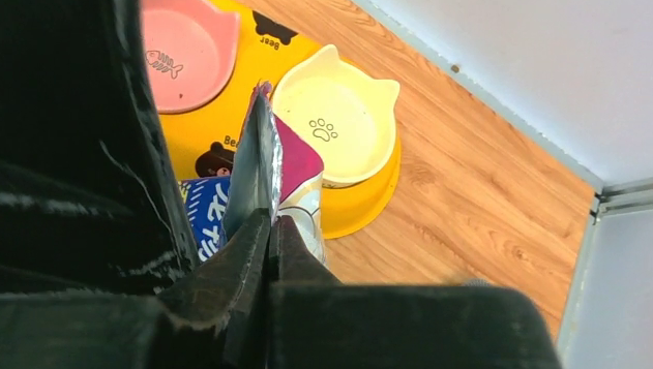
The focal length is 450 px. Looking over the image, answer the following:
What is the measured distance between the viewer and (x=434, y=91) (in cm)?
55.6

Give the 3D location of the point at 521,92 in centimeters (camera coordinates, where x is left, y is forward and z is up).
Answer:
(-25.0, 59.2, 12.0)

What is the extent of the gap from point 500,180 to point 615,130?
0.517ft

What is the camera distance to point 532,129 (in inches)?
24.92

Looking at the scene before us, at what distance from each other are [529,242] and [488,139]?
13.6 cm

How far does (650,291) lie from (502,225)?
0.192 metres

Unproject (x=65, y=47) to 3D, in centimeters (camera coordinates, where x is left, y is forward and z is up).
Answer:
(4.2, 6.7, 2.2)

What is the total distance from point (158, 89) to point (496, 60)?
1.339ft

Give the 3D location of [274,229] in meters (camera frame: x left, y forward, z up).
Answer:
(0.015, 0.127, -0.013)

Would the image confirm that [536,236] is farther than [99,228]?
Yes

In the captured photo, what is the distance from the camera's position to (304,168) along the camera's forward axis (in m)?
0.188

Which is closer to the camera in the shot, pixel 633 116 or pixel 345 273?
pixel 345 273

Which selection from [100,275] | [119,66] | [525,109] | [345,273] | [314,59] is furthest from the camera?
[525,109]

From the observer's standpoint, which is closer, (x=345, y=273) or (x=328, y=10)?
(x=345, y=273)

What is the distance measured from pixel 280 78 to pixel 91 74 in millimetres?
363

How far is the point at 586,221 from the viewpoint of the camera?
615 mm

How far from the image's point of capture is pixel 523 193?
0.580 meters

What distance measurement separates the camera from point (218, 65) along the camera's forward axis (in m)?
0.417

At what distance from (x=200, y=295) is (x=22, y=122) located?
43 millimetres

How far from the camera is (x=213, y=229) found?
213 millimetres

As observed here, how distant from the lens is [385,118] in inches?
17.90

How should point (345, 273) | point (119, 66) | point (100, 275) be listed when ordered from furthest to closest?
point (345, 273)
point (100, 275)
point (119, 66)

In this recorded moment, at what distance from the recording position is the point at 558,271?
0.575 meters
